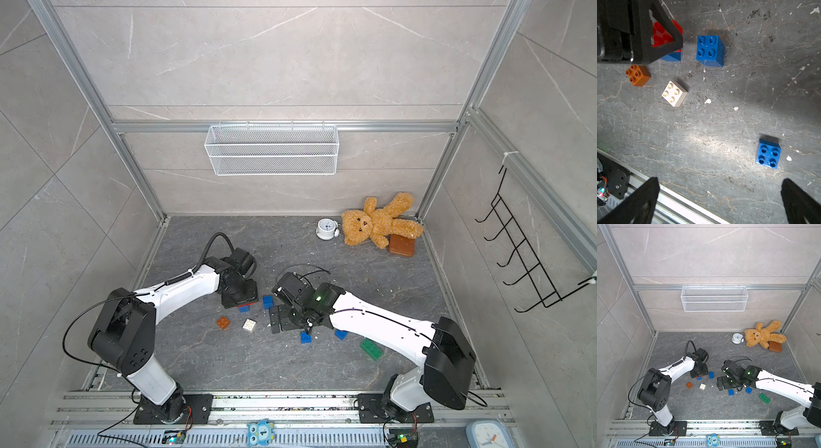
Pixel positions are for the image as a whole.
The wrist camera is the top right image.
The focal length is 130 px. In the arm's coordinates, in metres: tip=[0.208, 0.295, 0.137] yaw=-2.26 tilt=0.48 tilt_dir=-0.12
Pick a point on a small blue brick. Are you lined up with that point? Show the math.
Small blue brick: at (767, 153)
Where the gripper would land: (742, 138)
Gap right in the picture ≈ 0.041 m
Gap up in the picture ≈ -0.013 m
Picture right, in the arm's axes = (cos(yaw), sin(yaw)) = (cos(-2.26), sin(-2.26)) = (-0.636, -0.772)
Picture up, in the arm's axes = (-sin(yaw), cos(yaw)) = (0.772, -0.636)
Move = gap right × picture right + gap up × picture up = 0.041 × (-0.636, -0.772) + (-0.013) × (0.772, -0.636) = (-0.036, -0.023) m
New position = tip + move = (0.208, 0.295) + (-0.036, -0.023) = (0.172, 0.272) m
Length of the move = √((-0.036)² + (-0.023)²) = 0.043 m
Lined up (within 0.02 m)? 0.043 ≥ 0.02, so no
